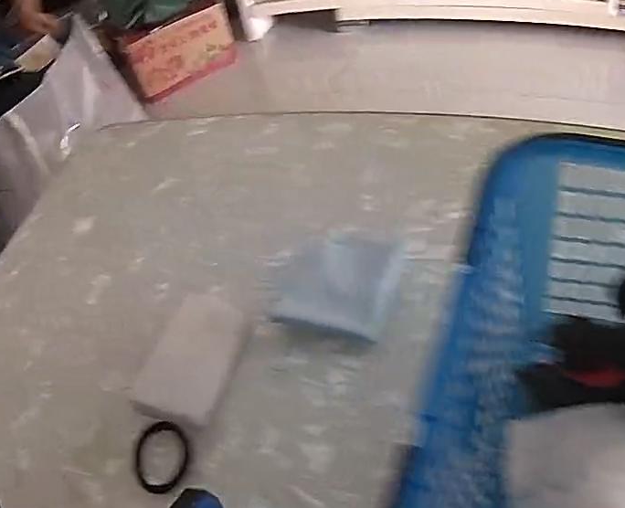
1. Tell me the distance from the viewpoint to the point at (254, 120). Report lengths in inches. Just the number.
22.6
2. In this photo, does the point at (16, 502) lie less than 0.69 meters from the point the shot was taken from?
Yes.
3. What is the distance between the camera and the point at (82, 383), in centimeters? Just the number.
39.4
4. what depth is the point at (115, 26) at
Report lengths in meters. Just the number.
1.589
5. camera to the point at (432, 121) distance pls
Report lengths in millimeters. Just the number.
501
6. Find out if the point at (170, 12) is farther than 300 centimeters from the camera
No.
